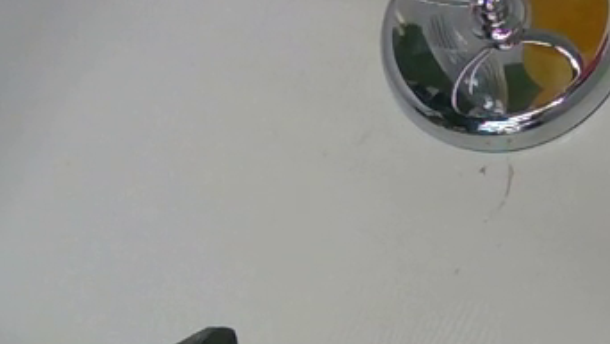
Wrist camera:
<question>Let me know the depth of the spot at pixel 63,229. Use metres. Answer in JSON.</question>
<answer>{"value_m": 0.541}</answer>
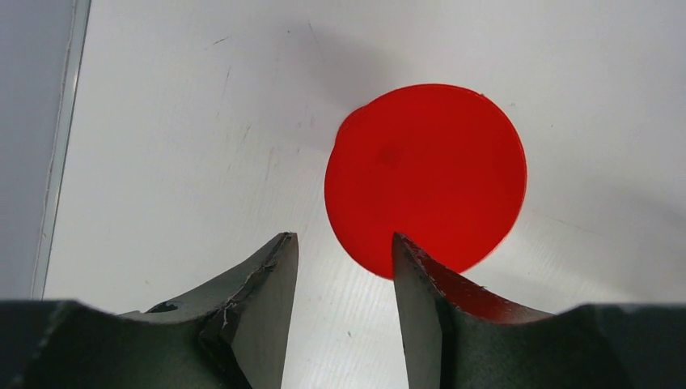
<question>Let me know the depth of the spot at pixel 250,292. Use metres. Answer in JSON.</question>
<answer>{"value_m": 0.083}</answer>
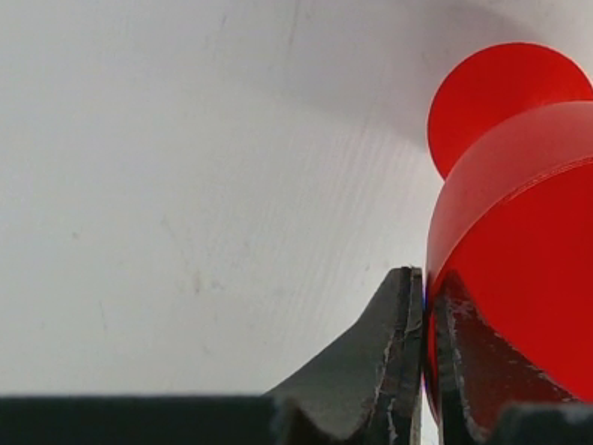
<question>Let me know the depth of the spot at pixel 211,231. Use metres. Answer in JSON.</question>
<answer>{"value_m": 0.373}</answer>
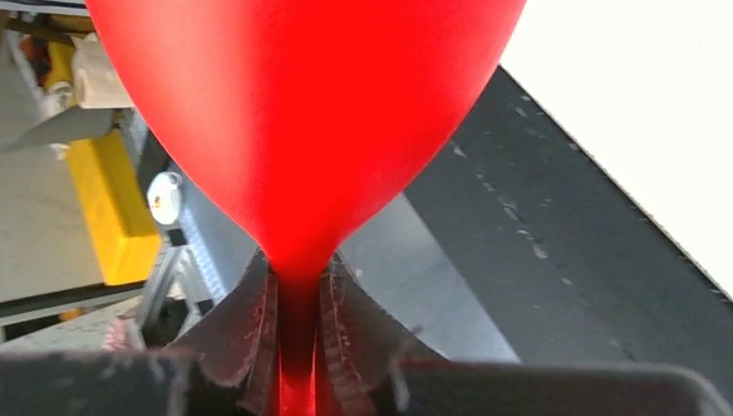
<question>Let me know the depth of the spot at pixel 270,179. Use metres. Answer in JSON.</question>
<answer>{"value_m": 0.087}</answer>
